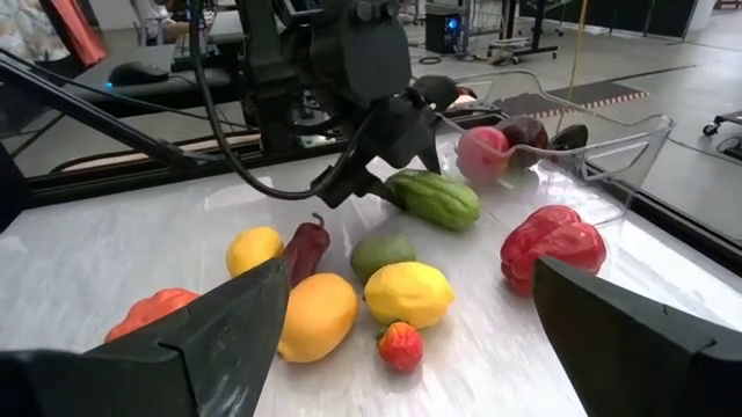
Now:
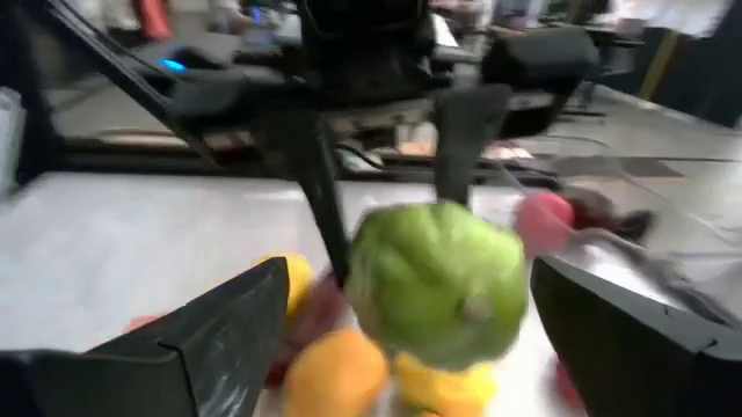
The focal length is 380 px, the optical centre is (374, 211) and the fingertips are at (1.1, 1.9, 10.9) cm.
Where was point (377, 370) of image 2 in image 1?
[351, 298]
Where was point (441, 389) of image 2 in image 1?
[403, 300]
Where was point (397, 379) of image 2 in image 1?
[368, 303]
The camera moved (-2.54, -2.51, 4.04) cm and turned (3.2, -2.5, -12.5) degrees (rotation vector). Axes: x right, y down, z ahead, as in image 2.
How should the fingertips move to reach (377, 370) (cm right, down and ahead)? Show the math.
In image 1: (351, 298)
Lens distortion: small
With the camera's turn undone = (351, 298) rotated by (-3.2, 2.5, 12.5) degrees = (346, 315)
Disparity in y = 315 - 370 = -55 px
Pixels from centre = 315 - 211 = 104 px
Depth = (focal length * move down - pixels from centre * move ahead) / disparity = (380 * (-2.51) - 104 * 4.04) / (-55) = (-953.8 - 420.16) / (-55) = -1373.96 / (-55) = 25.0 cm
Right of the camera = (x - centre x) * depth / focal length = (377 - 374) * 25.0 / 380 = 0.2 cm
Down from the camera = (y - centre y) * depth / focal length = (370 - 211) * 25.0 / 380 = 10.5 cm
From the fingertips = (right, down, depth) - fingertips = (0.2, 10.5, 25.0) - (1.1, 1.9, 10.9) = (-0.9, 8.6, 14.1) cm
Is that point where the fingertips would close? no
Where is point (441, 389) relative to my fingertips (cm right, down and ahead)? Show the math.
In image 1: (403, 300)
Lens distortion: small
With the camera's turn undone = (403, 300) rotated by (-3.2, 2.5, 12.5) degrees = (397, 329)
Disparity in y = 329 - 389 = -60 px
Pixels from centre = 329 - 211 = 118 px
Depth = (focal length * move down - pixels from centre * move ahead) / disparity = (380 * (-2.51) - 118 * 4.04) / (-60) = (-953.8 - 476.72) / (-60) = -1430.52 / (-60) = 23.8 cm
Right of the camera: about 4.2 cm
Down from the camera: about 11.3 cm
From the fingertips = (right, down, depth) - fingertips = (4.2, 11.3, 23.8) - (1.1, 1.9, 10.9) = (3.1, 9.4, 12.9) cm
Is that point where the fingertips would close? no
